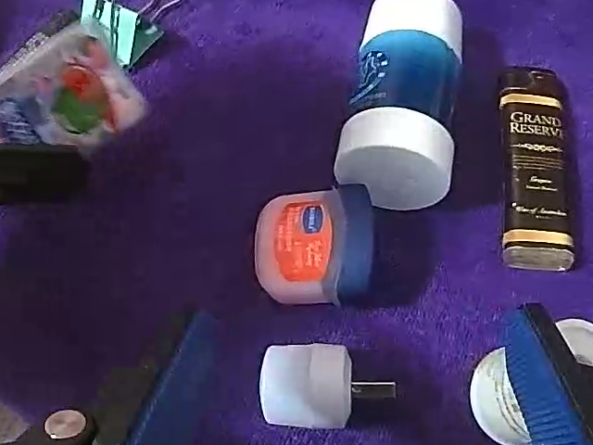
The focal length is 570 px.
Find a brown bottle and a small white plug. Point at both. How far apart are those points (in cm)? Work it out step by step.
Brown bottle: pixel (537, 175), depth ≈ 18.1 cm
Small white plug: pixel (311, 385), depth ≈ 13.5 cm
Offset across the image ≈ 8.7 cm
Depth offset = 18.1 - 13.5 = 4.6 cm
Straight-line distance = √(offset across the image² + depth offset²) = √(8.7² + 4.6²) = 9.8 cm
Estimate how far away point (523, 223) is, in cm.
17.1
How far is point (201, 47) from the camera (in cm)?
23.7
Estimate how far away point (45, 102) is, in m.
0.158
